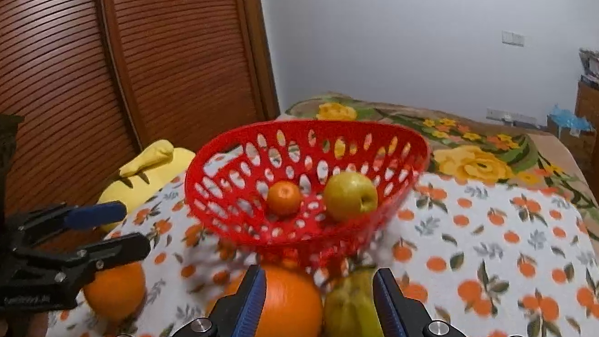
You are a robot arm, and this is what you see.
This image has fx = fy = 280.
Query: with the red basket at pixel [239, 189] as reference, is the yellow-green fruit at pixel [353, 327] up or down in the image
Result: down
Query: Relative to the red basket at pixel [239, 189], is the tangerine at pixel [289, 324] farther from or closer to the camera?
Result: closer
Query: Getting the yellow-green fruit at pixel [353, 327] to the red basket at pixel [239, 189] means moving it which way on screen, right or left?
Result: left
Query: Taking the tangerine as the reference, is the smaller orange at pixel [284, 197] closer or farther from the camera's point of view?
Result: farther
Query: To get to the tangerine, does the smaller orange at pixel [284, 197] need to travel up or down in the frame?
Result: down
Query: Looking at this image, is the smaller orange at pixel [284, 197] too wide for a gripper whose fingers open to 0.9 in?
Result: yes
